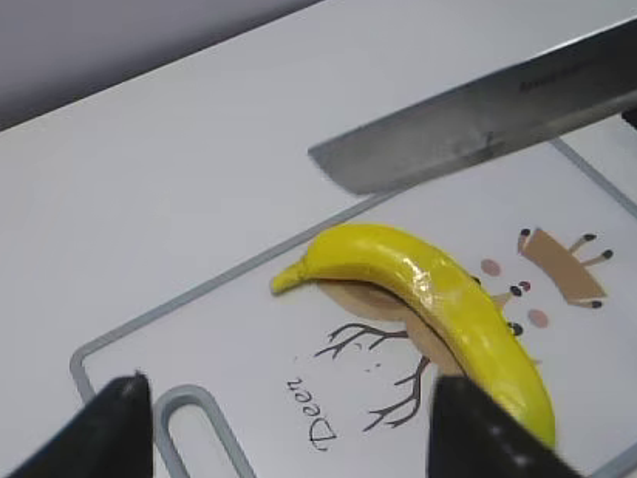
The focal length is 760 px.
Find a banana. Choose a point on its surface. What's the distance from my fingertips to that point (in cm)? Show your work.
Where the fingertips would meet: at (288, 438), depth: about 12.0 cm
Banana: at (374, 254), depth: about 45.1 cm
Forward = object depth - fingertip depth = 45.1 - 12.0 = 33.1 cm
Right of the fingertips: about 5.7 cm
Down from the fingertips: about -2.0 cm
Distance = sqrt(forward^2 + right^2 + down^2) = sqrt(33.1^2 + 5.7^2 + (-2.0)^2) = 33.6 cm
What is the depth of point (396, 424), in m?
0.419
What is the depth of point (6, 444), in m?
0.444
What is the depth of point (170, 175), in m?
0.554
